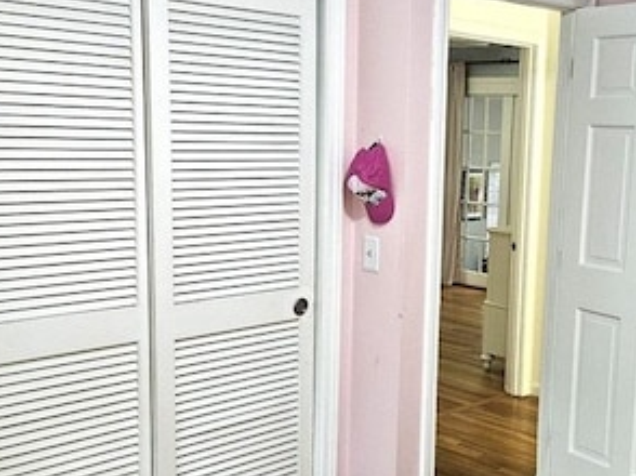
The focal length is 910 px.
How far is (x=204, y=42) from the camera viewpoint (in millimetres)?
2831

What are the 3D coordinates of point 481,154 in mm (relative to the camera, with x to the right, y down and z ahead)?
(1567, -798, 8648)

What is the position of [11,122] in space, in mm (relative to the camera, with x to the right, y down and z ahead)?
(-772, -293, 2499)

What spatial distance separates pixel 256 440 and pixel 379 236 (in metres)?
0.80

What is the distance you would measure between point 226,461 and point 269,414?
0.22 metres

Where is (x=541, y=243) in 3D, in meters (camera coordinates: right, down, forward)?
(1.26, 0.03, 5.01)

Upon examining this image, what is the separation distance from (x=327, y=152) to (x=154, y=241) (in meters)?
0.69

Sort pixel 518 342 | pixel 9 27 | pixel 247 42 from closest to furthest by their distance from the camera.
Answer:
pixel 9 27 < pixel 247 42 < pixel 518 342

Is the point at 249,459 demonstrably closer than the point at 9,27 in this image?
No

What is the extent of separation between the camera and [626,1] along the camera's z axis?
353 cm

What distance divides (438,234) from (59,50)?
1.34 meters

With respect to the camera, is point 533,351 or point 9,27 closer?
point 9,27

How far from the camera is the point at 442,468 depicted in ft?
13.4

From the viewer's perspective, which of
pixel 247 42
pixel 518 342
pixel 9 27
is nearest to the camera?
pixel 9 27

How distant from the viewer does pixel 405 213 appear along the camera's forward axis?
10.0 ft

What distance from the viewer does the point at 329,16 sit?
3082 millimetres

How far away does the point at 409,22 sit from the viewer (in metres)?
2.97

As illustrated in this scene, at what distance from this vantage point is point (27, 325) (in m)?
2.57

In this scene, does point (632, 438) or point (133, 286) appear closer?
point (133, 286)

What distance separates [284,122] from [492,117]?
5761 millimetres

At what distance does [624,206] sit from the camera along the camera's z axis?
10.9 feet

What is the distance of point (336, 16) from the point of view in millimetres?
3087

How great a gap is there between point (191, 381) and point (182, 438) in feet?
0.59
